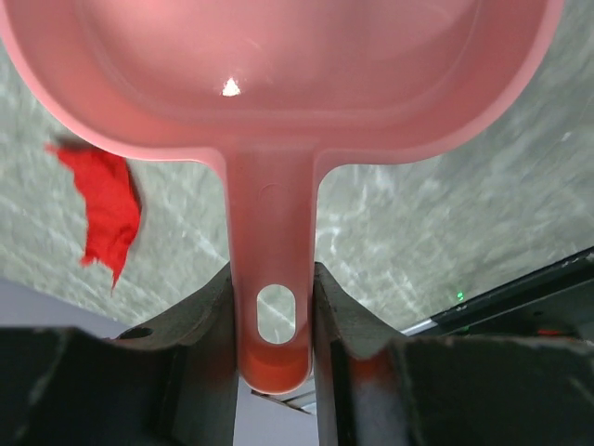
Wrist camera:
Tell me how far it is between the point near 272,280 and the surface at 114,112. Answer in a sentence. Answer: The point near 272,280 and the surface at 114,112 sit about 68 millimeters from each other.
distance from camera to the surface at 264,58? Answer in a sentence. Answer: From where the picture was taken, the surface at 264,58 is about 114 millimeters away.
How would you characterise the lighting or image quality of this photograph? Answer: The image is somewhat soft, and a small bright reflection is visible on a glossy surface.
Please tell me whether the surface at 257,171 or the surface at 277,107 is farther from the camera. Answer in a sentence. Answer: In this photo, of the surface at 257,171 and the surface at 277,107, the more distant one is the surface at 277,107.
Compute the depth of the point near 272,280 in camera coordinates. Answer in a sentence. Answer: The photo places the point near 272,280 at a depth of 112 millimeters.
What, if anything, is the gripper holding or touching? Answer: The gripper is holding a pink object by its narrow handle.
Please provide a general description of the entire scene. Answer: A glossy pink object with a broad, shallow upper part and a narrow handle with an oval hole occupies the upper and central part of the view. Behind it is a mottled grey surface with a small piece of red material on the left. Dark gripper fingers appear along the lower edge, and a dark object is partly visible at the lower right.
